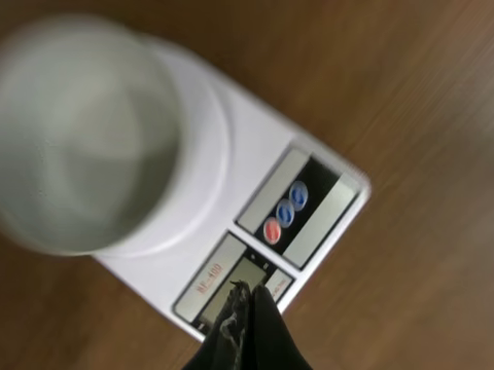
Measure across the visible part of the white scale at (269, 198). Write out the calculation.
Physical span: about 15.2 cm
Edges: (136, 291), (267, 107)
Span in the image = sqrt((267 - 136)^2 + (291 - 107)^2) = 226 px
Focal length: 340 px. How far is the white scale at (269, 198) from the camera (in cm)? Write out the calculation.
Depth = focal length * physical span / span in the image = 340 * 15.2 / 226 = 22.9 cm
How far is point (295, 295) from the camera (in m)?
0.235
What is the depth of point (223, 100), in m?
0.221
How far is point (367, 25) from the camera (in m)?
0.235
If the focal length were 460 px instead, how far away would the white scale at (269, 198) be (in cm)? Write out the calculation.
Depth = focal length * physical span / span in the image = 460 * 15.2 / 226 = 30.9 cm
